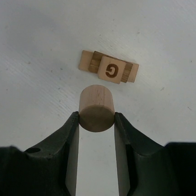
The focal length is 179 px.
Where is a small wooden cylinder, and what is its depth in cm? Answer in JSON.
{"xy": [95, 106], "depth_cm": 13.2}
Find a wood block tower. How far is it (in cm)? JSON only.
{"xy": [109, 67], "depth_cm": 23.0}
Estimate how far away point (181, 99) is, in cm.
29.8
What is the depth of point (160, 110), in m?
0.299
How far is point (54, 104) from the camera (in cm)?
28.8
